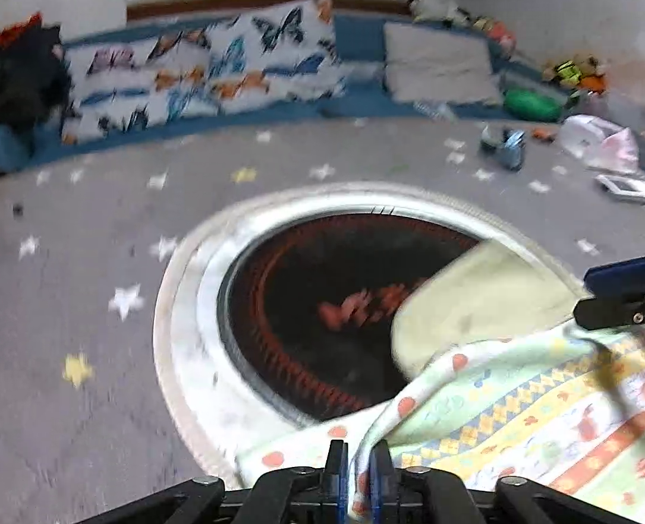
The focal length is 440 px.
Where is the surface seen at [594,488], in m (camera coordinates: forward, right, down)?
(0.154, 0.125, 0.099)

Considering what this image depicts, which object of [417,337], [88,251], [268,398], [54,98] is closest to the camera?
[268,398]

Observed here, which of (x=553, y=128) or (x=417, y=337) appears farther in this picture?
(x=553, y=128)

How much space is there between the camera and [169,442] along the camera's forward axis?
19.3 centimetres

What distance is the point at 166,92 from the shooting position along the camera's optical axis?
1571 mm

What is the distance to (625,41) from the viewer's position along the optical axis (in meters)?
1.61

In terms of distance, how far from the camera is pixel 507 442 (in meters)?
0.18

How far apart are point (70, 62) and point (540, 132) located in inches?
67.88

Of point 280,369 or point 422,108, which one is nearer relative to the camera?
point 280,369

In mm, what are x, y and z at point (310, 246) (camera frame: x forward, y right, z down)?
(340, -10, -12)

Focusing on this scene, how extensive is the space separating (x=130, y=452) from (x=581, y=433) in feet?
0.73

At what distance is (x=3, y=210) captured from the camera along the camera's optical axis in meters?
0.38

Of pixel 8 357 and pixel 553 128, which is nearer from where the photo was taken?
pixel 8 357

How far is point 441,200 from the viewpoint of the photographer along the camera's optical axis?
0.41 m

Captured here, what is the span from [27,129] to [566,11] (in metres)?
2.54

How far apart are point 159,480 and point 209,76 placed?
70.26 inches

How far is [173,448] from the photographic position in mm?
191

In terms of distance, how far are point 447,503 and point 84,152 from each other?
5.152 ft

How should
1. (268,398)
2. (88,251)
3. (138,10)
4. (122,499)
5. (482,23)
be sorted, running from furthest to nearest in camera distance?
(482,23) > (138,10) > (88,251) > (268,398) > (122,499)

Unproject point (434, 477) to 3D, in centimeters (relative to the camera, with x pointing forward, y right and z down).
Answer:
(9.5, 2.7, 5.1)

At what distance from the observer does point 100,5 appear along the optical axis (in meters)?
1.55

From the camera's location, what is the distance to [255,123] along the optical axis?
154.6cm

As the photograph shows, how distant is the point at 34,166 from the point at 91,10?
840 millimetres
